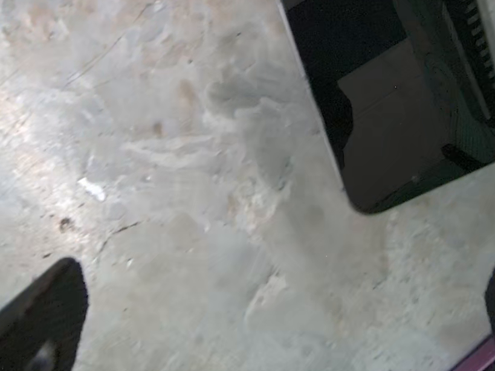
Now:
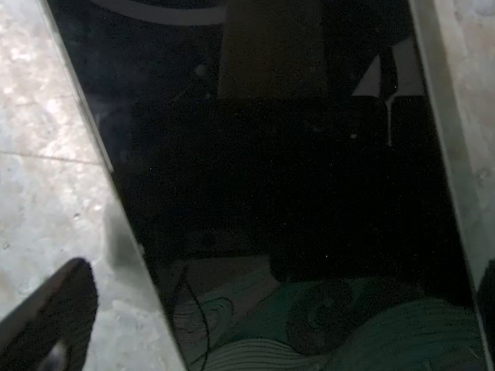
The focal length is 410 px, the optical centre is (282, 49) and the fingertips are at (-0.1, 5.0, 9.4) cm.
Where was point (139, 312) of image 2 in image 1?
[278, 104]
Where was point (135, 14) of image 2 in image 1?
out of view
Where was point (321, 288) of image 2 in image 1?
[403, 59]
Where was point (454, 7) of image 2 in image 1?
out of view
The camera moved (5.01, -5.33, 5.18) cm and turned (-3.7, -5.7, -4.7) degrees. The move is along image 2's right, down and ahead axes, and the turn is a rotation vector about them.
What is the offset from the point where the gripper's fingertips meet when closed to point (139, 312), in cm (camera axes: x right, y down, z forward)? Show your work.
Same point in image 1: (278, 104)
Lens distortion: small
Without the rotation = (278, 104) rotated by (3.7, 5.7, 4.7) degrees = (315, 79)
Shift in y = 79 − 312 = -233 px
Pixels from centre = 79 − 49 = 30 px
Depth = (focal length × move down − pixels from centre × move ahead) ÷ shift = (410 × (-5.33) − 30 × 5.18) ÷ (-233) = (-2185.3 − 155.4) ÷ (-233) = -2340.7 ÷ (-233) = 10.0 cm
Right of the camera ≈ -3.5 cm
Down from the camera ≈ 6.0 cm
Offset = (right, down, depth) − fingertips = (-3.5, 6.0, 10.0) − (-0.1, 5.0, 9.4) = (-3.4, 1.0, 0.6) cm
Between the fingers? maybe
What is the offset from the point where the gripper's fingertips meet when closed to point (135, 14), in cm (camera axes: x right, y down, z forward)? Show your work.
Same point in image 1: out of view, so can't triangulate
Depth ≈ 8.1 cm
Right of the camera = (x − centre x) × depth ÷ focal length = (135 − 282) × 8.1 ÷ 410 = -2.9 cm
Down from the camera = (y − centre y) × depth ÷ focal length = (14 − 49) × 8.1 ÷ 410 = -0.7 cm
Offset = (right, down, depth) − fingertips = (-2.9, -0.7, 8.1) − (-0.1, 5.0, 9.4) = (-2.8, -5.7, -1.3) cm
Between the fingers? no
